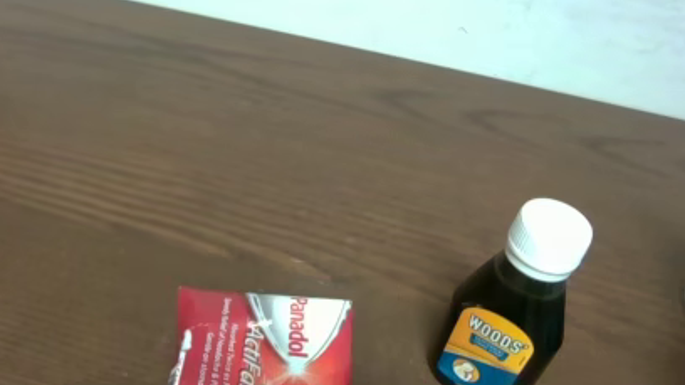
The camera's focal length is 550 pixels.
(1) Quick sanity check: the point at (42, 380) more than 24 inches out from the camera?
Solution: No.
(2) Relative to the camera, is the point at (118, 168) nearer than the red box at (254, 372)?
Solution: No.
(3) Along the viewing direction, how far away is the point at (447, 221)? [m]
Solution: 0.389 metres.
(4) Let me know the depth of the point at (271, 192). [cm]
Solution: 38.7 centimetres.
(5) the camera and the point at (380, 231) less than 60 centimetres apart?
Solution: Yes.
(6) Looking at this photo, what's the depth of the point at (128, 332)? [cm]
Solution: 27.9 centimetres.
